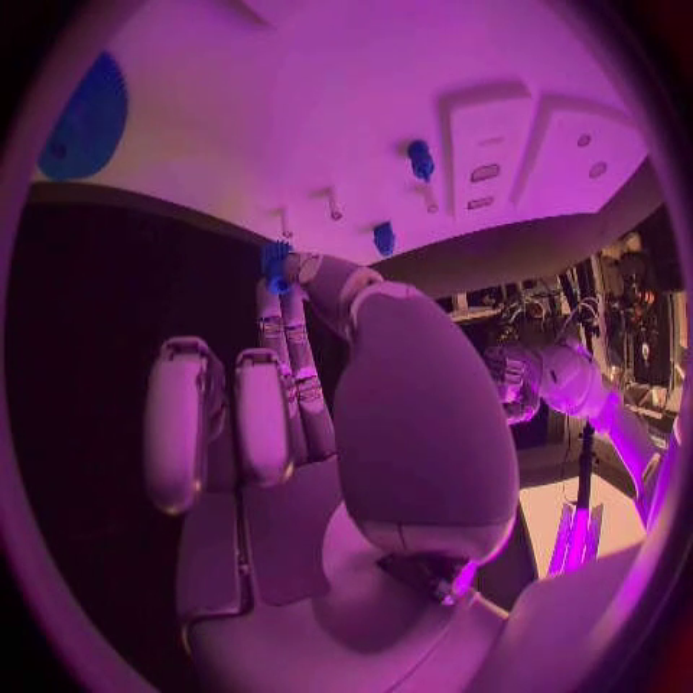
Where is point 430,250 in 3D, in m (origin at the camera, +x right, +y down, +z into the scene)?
(0.125, -0.108, 0.243)

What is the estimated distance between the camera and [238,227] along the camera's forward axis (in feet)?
0.467

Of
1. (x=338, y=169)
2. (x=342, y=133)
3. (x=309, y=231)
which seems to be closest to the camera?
(x=342, y=133)

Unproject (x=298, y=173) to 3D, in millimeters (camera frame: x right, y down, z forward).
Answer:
(-29, -91, 107)

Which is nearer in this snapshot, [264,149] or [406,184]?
[264,149]

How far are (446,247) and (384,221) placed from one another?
0.120 m

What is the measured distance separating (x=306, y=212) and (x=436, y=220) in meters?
0.132

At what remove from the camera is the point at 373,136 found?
86 millimetres

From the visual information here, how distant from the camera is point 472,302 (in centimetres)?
130.5

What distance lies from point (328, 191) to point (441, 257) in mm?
219

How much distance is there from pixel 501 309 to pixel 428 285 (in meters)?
1.279

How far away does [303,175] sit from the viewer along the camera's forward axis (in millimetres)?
109

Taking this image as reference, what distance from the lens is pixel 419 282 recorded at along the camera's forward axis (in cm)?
38.5

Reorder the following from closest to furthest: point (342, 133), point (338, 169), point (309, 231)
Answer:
point (342, 133)
point (338, 169)
point (309, 231)

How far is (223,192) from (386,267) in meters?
0.244

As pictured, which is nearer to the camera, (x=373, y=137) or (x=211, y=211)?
(x=373, y=137)

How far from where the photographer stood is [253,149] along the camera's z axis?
81 mm

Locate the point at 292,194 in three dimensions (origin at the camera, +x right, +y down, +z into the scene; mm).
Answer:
(-36, -90, 123)

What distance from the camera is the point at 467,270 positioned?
331 millimetres

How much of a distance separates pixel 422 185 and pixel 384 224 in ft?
0.177

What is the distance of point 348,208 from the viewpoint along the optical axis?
0.150 m

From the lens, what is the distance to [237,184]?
10.0cm

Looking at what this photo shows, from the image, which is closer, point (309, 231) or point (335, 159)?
point (335, 159)
